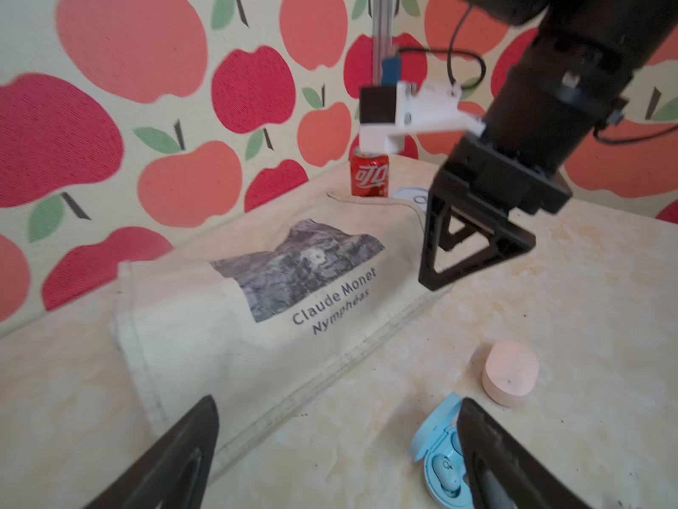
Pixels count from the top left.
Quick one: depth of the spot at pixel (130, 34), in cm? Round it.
Roughly 39 cm
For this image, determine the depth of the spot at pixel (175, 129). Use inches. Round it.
Roughly 18 in
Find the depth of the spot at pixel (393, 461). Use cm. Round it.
Roughly 24 cm
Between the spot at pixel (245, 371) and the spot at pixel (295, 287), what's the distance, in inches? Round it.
Roughly 3 in
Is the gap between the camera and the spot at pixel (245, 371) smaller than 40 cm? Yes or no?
Yes
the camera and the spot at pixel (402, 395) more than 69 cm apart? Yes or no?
No
